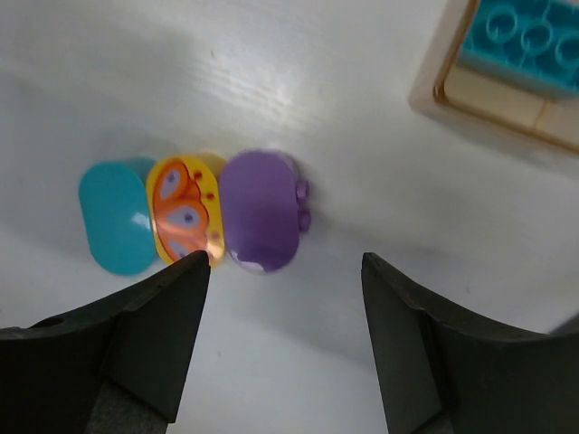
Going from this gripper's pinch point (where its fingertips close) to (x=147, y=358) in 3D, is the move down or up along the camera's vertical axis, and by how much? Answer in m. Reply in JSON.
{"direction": "down", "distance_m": 0.018}

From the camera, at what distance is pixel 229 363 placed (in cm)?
23.3

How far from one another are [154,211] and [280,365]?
0.127 m

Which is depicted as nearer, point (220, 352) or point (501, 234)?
point (501, 234)

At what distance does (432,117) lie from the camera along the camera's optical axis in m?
0.186

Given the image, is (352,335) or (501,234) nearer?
(501,234)

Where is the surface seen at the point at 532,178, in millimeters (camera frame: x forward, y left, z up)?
(188, -126, 19)

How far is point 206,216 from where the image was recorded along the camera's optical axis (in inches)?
7.03

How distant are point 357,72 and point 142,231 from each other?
5.49 inches

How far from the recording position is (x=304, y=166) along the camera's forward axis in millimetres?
199

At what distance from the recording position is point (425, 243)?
0.663 ft

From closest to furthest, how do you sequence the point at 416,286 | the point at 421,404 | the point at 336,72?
the point at 421,404, the point at 416,286, the point at 336,72

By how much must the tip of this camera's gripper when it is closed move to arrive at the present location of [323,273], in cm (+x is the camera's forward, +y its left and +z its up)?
(6.3, -2.1, -1.6)

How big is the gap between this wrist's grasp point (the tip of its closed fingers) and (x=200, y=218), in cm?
5.5

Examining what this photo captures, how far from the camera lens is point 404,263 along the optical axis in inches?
8.11

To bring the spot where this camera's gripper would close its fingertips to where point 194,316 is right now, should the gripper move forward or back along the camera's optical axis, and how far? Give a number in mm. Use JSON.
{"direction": "back", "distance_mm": 20}

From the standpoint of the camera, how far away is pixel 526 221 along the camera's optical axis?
0.635 ft

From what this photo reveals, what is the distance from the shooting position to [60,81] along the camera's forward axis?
0.662 ft

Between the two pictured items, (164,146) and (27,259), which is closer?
(164,146)

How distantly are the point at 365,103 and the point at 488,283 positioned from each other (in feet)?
0.409

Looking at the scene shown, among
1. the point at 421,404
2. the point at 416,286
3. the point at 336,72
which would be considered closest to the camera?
the point at 421,404

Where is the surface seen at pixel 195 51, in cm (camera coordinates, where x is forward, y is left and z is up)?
(19.1, 5.5, 8.8)

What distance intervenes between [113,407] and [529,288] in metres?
0.215

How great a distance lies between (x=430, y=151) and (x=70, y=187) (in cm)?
21.3

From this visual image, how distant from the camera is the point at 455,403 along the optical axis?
0.063 metres

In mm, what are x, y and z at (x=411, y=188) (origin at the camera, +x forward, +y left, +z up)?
(196, -63, 14)

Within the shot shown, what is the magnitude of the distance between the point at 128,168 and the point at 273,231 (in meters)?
0.080
